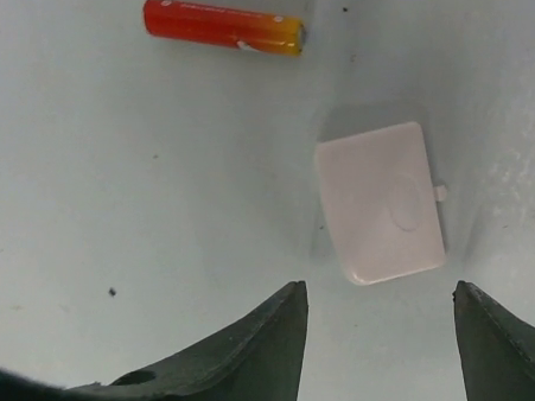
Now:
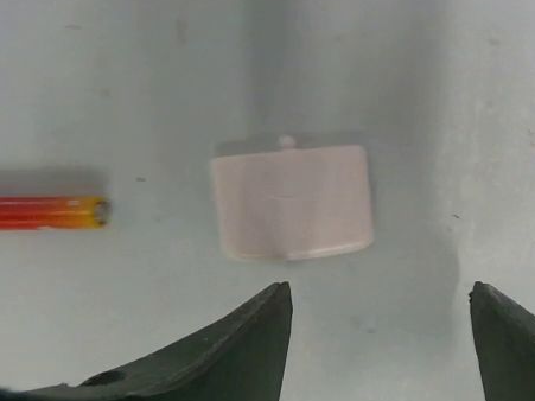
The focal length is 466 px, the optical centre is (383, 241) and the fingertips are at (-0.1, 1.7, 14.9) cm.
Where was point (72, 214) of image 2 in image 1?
[276, 31]
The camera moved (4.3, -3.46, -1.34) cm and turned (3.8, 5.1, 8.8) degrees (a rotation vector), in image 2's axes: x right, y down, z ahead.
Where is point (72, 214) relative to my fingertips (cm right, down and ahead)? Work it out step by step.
Match in image 1: (276, 31)
Lens distortion: small
With the camera's turn undone = (276, 31) rotated by (-3.8, -5.1, -8.8) degrees = (206, 84)
Parallax in x = 206 - 72 = 134 px
Pixels from centre = 206 - 383 = -177 px
Depth = (focal length · move right - pixels from centre · move ahead) / parallax = (466 · 4.3 - (-177) · (-1.34)) / 134 = (2003.8 - 237.18) / 134 = 1766.62 / 134 = 13.2 cm
Right of the camera ≈ -9.0 cm
Down from the camera ≈ -0.8 cm
Offset = (right, down, depth) - fingertips = (-9.0, -0.8, 13.2) - (-0.1, 1.7, 14.9) = (-8.9, -2.5, -1.7) cm
Between the fingers? no
